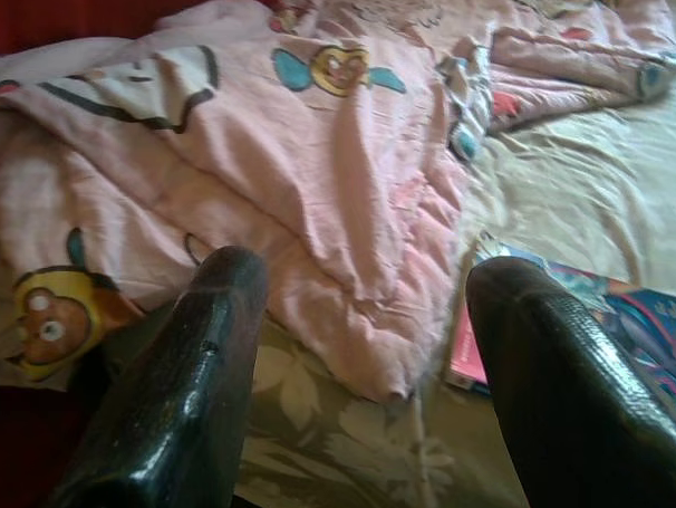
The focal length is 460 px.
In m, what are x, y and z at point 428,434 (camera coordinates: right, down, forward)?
(0.067, 0.135, 0.336)

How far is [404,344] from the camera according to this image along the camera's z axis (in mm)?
329

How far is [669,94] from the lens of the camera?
30.50 inches

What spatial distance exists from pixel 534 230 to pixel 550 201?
0.06m

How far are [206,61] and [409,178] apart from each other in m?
0.23

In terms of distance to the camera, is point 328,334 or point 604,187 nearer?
point 328,334

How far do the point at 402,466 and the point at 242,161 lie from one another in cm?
27.3

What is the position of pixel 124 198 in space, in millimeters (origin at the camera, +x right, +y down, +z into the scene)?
(-171, -45, 355)

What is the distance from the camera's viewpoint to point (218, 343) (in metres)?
0.06

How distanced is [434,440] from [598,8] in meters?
1.03

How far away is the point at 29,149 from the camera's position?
35.2 cm

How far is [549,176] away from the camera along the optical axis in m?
0.55

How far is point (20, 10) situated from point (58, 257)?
0.28 metres

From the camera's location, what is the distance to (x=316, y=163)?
16.24 inches

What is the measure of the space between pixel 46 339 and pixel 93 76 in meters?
0.22

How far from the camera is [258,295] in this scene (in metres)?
0.09

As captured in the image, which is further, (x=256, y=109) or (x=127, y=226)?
(x=256, y=109)

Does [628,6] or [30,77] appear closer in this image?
[30,77]

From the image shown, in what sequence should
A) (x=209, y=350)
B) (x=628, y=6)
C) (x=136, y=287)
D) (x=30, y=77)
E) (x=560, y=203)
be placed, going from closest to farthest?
(x=209, y=350)
(x=136, y=287)
(x=30, y=77)
(x=560, y=203)
(x=628, y=6)

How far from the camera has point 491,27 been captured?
665mm

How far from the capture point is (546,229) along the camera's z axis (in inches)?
18.85

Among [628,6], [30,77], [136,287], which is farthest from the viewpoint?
[628,6]

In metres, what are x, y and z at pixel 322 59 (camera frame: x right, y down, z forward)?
(-0.018, -0.212, 0.487)
